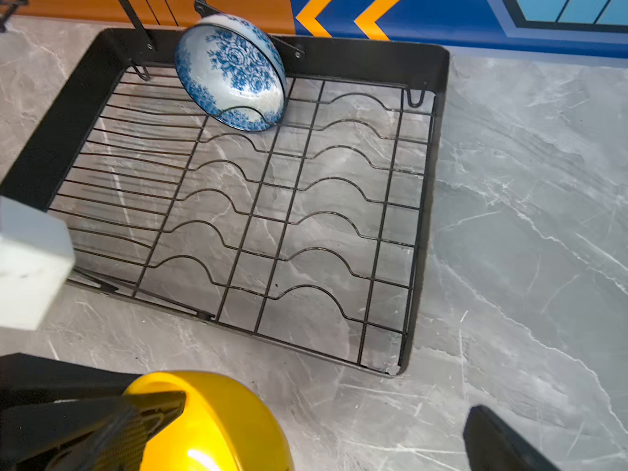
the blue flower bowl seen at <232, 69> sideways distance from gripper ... 8 centimetres left
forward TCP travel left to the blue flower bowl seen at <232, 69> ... 34 centimetres
